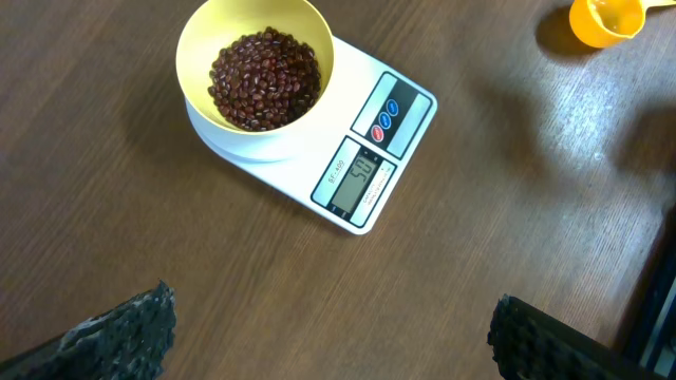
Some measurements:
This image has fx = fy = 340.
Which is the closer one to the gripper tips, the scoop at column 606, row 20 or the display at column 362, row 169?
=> display
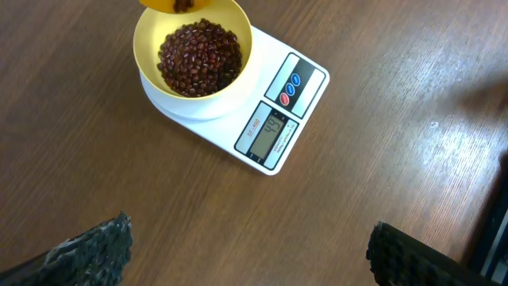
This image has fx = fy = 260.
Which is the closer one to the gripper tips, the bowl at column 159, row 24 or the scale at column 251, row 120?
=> scale
